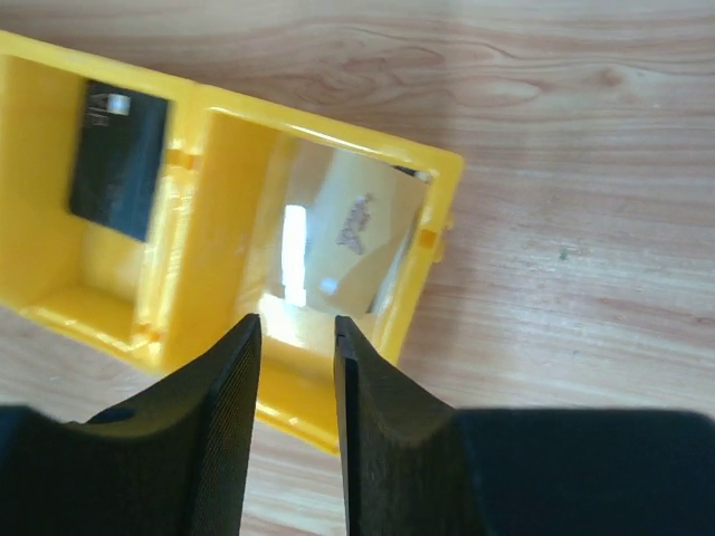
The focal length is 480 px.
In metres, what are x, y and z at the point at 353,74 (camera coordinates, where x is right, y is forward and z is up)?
(-0.003, 0.264, 0.107)

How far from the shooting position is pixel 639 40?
9.24 inches

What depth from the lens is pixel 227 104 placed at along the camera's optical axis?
0.20m

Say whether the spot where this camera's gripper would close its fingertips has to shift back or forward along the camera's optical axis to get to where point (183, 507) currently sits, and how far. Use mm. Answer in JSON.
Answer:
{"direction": "back", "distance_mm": 85}

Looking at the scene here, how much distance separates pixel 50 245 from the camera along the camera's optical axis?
29.4 centimetres

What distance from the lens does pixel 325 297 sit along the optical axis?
11.12 inches

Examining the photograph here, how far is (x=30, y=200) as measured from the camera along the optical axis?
268 mm

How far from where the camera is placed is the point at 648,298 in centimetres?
25.5

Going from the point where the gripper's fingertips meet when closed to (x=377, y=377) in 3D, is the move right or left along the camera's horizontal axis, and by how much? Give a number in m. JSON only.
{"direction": "right", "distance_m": 0.022}

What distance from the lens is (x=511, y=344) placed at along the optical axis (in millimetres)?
275

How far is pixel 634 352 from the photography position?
26.2 cm

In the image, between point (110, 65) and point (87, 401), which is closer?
point (110, 65)

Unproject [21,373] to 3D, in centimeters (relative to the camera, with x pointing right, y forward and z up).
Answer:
(-27.0, 36.3, -8.5)

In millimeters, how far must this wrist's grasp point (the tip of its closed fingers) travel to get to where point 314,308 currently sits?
140

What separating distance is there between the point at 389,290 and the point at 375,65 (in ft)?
0.41

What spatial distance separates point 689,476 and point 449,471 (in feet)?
0.05

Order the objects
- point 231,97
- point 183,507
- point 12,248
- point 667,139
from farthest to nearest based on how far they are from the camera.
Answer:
point 12,248 → point 667,139 → point 231,97 → point 183,507

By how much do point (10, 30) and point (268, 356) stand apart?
284 mm

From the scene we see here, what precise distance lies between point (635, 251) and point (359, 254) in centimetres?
14.0

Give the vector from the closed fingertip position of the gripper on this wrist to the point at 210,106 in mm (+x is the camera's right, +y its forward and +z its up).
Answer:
(-46, 57, 89)

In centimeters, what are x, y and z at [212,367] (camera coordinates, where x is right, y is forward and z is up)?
(-3.0, 9.7, -2.1)

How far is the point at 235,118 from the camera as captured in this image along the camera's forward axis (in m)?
0.22

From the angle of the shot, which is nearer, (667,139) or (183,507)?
(183,507)

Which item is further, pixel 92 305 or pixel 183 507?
pixel 92 305

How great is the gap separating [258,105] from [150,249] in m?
0.09

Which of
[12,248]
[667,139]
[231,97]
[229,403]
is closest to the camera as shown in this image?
[229,403]

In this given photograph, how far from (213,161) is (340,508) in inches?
9.42
